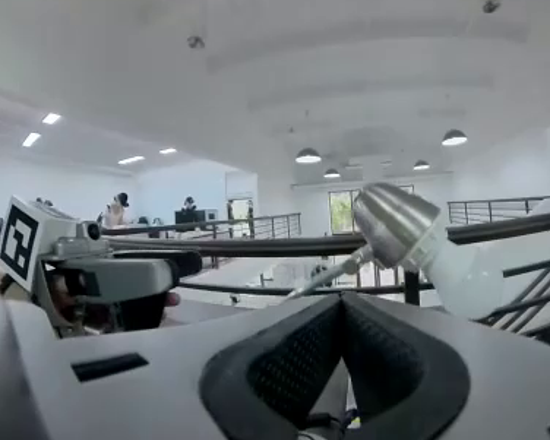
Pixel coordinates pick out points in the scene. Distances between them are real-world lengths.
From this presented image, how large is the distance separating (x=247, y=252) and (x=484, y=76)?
5464 millimetres

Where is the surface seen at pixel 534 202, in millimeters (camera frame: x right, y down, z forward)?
(4811, -121, 2333)

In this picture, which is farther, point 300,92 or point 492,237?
point 300,92

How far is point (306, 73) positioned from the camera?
3727 mm

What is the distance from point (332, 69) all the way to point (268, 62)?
123.4 centimetres

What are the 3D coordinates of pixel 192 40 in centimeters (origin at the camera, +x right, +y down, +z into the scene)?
(-102.6, -186.0, 197.4)

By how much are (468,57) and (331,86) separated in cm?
288.6

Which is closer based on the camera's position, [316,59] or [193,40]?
[193,40]

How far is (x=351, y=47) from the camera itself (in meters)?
2.854

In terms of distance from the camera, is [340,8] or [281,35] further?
[281,35]

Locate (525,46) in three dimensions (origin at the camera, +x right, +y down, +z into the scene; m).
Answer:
(4.101, -2.953, 1.413)

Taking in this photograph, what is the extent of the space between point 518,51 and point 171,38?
598.7 centimetres

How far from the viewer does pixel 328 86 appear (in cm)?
406.9

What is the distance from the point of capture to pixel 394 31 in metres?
2.310

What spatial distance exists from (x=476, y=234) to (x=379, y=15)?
3.379m

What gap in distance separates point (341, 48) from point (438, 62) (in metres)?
1.915

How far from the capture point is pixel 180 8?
2.126 meters

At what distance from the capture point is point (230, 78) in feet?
12.943

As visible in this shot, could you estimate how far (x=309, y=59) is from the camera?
3.291 metres

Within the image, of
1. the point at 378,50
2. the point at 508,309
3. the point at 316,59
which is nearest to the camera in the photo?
the point at 508,309

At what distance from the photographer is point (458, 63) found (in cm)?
250.9

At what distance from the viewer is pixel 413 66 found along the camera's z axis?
295.8 cm

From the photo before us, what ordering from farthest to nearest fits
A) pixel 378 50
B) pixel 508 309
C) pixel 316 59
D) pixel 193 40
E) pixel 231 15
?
1. pixel 316 59
2. pixel 378 50
3. pixel 231 15
4. pixel 193 40
5. pixel 508 309
